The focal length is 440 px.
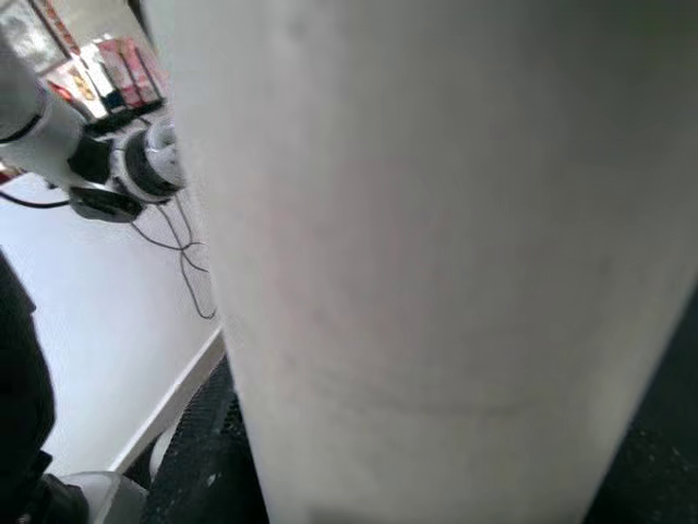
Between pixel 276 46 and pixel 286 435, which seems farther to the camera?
pixel 286 435

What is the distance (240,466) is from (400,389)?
29 millimetres

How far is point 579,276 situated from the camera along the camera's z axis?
1.78 inches

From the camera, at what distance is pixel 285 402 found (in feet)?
0.196

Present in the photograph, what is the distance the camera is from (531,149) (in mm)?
41

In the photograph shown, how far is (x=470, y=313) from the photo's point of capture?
0.156 ft

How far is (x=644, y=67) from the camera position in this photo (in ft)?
0.127

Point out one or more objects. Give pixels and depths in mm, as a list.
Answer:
- leg (437, 262): 46 mm

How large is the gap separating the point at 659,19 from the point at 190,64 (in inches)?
1.72

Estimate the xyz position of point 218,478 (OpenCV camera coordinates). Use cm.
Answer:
(-1.8, 3.1, 6.2)

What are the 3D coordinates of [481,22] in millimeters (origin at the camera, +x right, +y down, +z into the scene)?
(12, -21, 39)

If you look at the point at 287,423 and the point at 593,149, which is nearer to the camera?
the point at 593,149

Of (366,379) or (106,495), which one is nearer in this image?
(366,379)

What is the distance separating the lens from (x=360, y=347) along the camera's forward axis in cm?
5.2

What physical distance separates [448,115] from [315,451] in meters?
0.047

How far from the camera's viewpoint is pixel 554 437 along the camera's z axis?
0.182ft

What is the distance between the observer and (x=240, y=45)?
42 millimetres

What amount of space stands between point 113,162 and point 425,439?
0.390m
